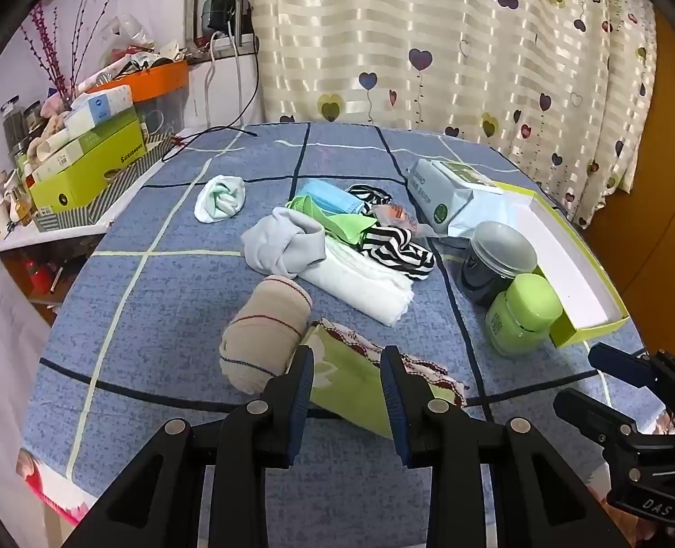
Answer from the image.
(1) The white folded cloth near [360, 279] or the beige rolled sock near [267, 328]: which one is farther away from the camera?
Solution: white folded cloth
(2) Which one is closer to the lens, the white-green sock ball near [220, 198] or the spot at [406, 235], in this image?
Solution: spot at [406, 235]
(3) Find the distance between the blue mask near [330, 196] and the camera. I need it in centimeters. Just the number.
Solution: 30.3
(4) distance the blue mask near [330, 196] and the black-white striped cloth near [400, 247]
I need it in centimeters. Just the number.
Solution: 11.1
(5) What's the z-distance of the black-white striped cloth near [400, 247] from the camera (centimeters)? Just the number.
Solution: 23.8
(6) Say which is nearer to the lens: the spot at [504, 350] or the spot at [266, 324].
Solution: spot at [266, 324]
